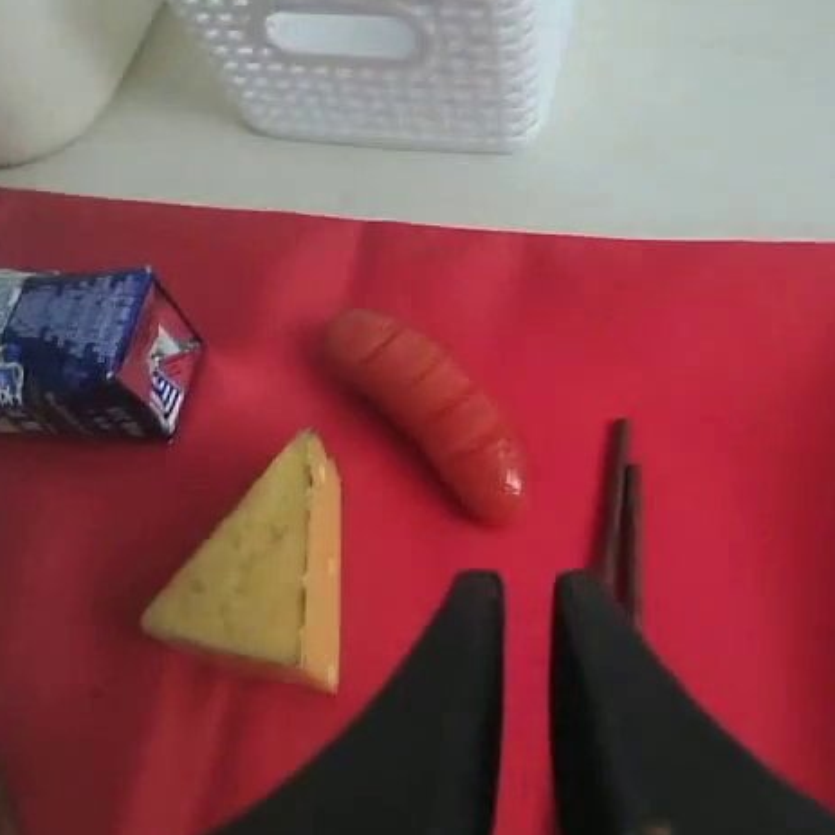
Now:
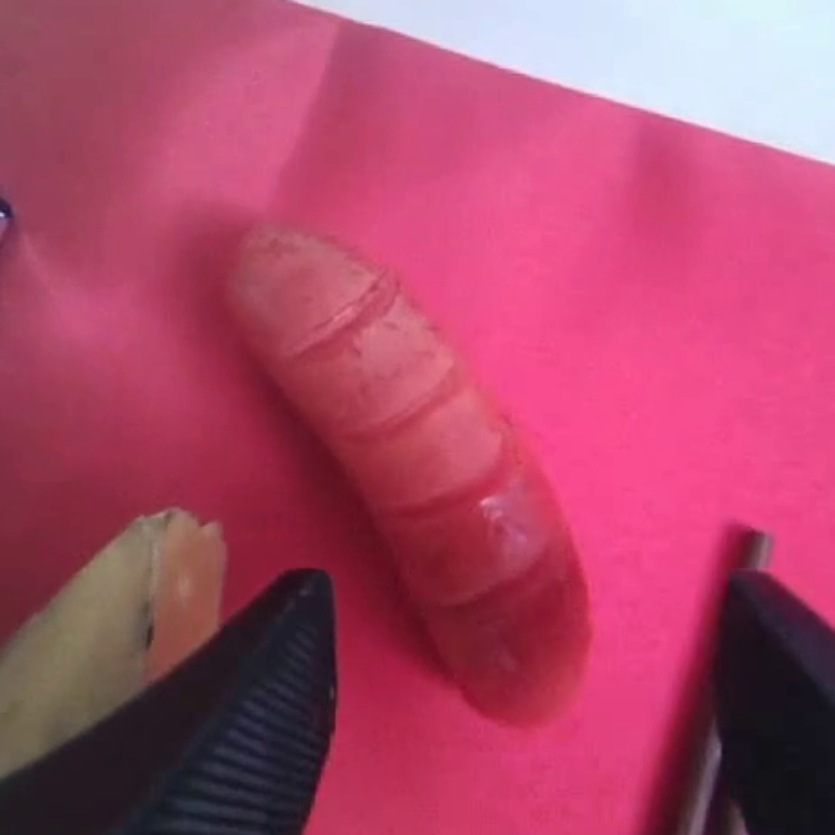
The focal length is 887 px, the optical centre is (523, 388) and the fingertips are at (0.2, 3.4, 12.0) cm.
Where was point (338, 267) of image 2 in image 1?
[376, 319]
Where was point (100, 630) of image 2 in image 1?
[287, 483]
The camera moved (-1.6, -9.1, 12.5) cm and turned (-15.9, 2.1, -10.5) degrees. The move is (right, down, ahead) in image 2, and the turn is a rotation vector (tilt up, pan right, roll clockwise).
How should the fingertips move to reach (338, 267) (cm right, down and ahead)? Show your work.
Same point in image 1: (376, 319)
Lens distortion: small
With the camera's turn undone = (376, 319) rotated by (15.9, -2.1, 10.5) degrees = (371, 27)
Shift in y = 27 − 267 = -240 px
Pixels from centre = 27 − 388 = -361 px
Depth = (focal length × move down − pixels from centre × move ahead) ÷ shift = (887 × (-9.1) − (-361) × 12.5) ÷ (-240) = (-8071.7 − (-4512.5)) ÷ (-240) = -3559.2 ÷ (-240) = 14.8 cm
Right of the camera = (x − centre x) × depth ÷ focal length = (338 − 523) × 14.8 ÷ 887 = -3.1 cm
Down from the camera = (y − centre y) × depth ÷ focal length = (267 − 388) × 14.8 ÷ 887 = -2.0 cm
Offset = (right, down, depth) − fingertips = (-3.1, -2.0, 14.8) − (0.2, 3.4, 12.0) = (-3.3, -5.4, 2.8) cm
Between the fingers? no
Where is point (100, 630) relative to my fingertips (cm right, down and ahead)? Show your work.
Same point in image 1: (287, 483)
Lens distortion: small
With the camera's turn undone = (287, 483) rotated by (15.9, -2.1, 10.5) degrees = (257, 187)
Shift in y = 187 − 630 = -443 px
Pixels from centre = 187 − 388 = -201 px
Depth = (focal length × move down − pixels from centre × move ahead) ÷ shift = (887 × (-9.1) − (-201) × 12.5) ÷ (-443) = (-8071.7 − (-2512.5)) ÷ (-443) = -5559.2 ÷ (-443) = 12.5 cm
Right of the camera = (x − centre x) × depth ÷ focal length = (100 − 523) × 12.5 ÷ 887 = -6.0 cm
Down from the camera = (y − centre y) × depth ÷ focal length = (630 − 388) × 12.5 ÷ 887 = 3.4 cm
Offset = (right, down, depth) − fingertips = (-6.0, 3.4, 12.5) − (0.2, 3.4, 12.0) = (-6.2, 0.0, 0.5) cm
Between the fingers? no
